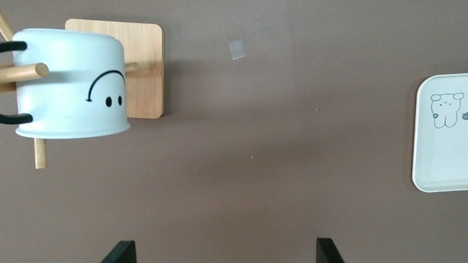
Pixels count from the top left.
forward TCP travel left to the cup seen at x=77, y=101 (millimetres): 82
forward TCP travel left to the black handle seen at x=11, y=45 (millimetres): 68
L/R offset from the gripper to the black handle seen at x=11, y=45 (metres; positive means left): 0.163
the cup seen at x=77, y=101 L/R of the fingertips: left
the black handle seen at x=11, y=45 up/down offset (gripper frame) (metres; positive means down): -0.120
